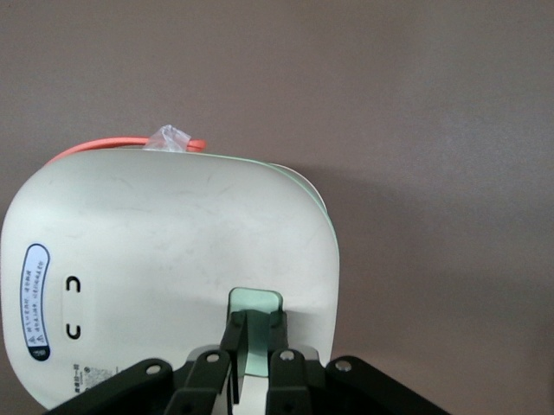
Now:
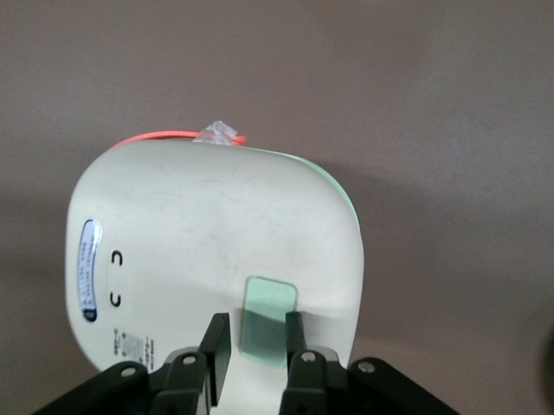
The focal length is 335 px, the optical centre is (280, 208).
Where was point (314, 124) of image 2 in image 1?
[295, 126]
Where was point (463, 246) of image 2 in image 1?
[464, 253]
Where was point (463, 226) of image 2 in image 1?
[463, 231]
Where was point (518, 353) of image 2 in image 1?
[530, 369]
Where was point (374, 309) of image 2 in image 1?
[369, 324]
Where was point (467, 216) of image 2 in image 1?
[466, 220]
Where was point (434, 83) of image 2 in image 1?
[423, 75]
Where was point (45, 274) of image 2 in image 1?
hidden
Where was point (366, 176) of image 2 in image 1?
[354, 180]
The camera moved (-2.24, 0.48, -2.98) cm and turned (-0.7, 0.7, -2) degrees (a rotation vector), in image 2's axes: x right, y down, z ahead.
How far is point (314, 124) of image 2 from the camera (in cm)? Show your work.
Match in image 1: (295, 126)
Lens distortion: small
Corrected for the turn = (295, 126) rotated by (0.7, -0.7, 2) degrees = (294, 122)
Shift in x = 294 - 314 = -20 px
Pixels from centre = 294 - 280 = 14 px
Depth = (focal length · move right - pixels from centre · move ahead) / shift = (335 · (-2.24) - 14 · (-2.98)) / (-20) = (-750.4 - (-41.72)) / (-20) = -708.68 / (-20) = 35.4 cm
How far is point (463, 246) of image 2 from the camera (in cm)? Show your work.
Match in image 1: (464, 253)
Lens distortion: small
Corrected for the turn = (464, 253) rotated by (0.7, -0.7, 2) degrees = (457, 255)
Shift in y = 255 - 246 = 9 px, too small to triangulate
Depth by eye ≈ 34.7 cm
